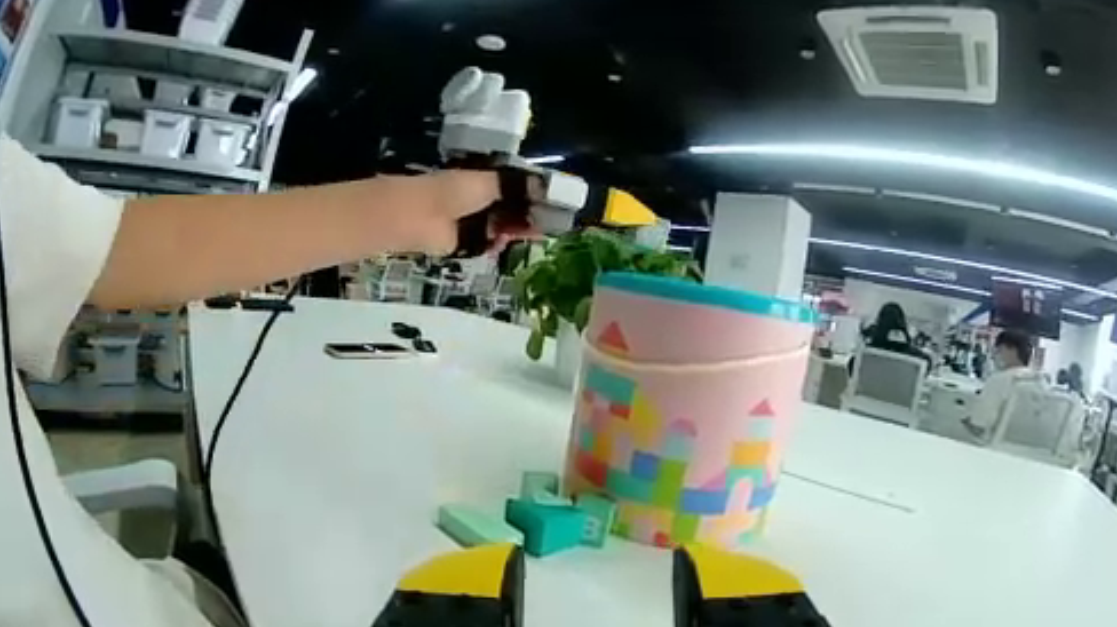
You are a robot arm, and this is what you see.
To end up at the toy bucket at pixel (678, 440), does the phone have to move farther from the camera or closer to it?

closer

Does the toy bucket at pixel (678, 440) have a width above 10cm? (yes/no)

yes

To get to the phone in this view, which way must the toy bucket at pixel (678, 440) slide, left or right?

left

